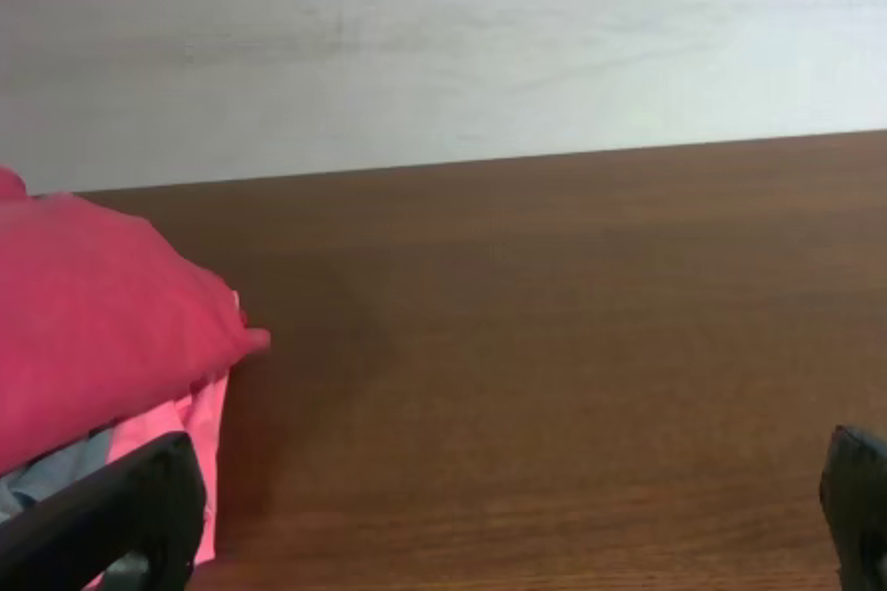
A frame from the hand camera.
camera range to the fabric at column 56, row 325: 23.8 cm
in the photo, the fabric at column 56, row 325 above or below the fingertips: above
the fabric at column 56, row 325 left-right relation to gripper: left
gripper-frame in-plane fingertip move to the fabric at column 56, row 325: left 17.3 cm, down 6.2 cm
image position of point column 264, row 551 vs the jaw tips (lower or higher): lower
